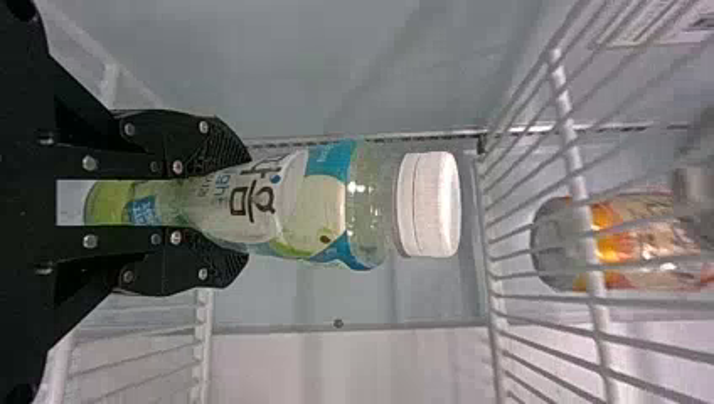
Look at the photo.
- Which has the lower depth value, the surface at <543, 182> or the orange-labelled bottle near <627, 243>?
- The orange-labelled bottle near <627, 243>.
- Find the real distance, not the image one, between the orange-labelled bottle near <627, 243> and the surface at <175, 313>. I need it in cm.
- Roughly 37.6 cm.
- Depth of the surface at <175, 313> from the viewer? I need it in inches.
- Roughly 14.0 in.
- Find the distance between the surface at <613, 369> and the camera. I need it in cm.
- Roughly 17.7 cm.
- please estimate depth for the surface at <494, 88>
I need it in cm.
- Roughly 29.5 cm.
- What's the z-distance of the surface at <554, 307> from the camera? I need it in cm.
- Roughly 36.4 cm.
